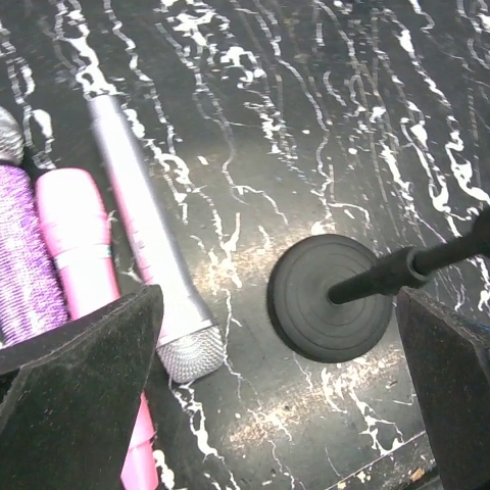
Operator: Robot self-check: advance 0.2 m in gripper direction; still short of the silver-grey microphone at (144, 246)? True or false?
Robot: false
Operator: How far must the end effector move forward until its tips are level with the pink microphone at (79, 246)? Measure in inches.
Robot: approx. 3.8 in
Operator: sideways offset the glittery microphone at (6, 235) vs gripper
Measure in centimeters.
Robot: 18.6 cm to the left
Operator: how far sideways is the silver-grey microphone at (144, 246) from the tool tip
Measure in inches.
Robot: 4.0 in to the left
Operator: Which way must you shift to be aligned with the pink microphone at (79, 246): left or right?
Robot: left
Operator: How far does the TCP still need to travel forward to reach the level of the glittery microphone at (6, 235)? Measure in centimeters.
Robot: approx. 9.5 cm
